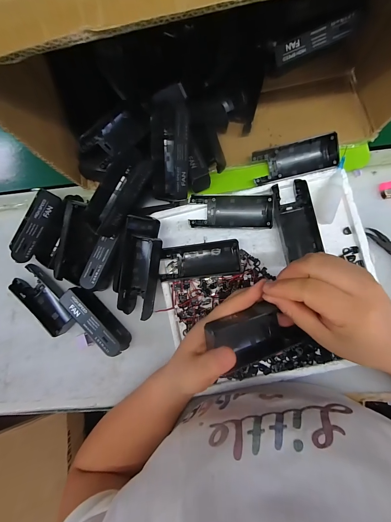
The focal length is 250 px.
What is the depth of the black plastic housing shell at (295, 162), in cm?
33.3
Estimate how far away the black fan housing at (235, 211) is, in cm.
33.2
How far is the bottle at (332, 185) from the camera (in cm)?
32.9
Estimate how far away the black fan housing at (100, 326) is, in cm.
34.3
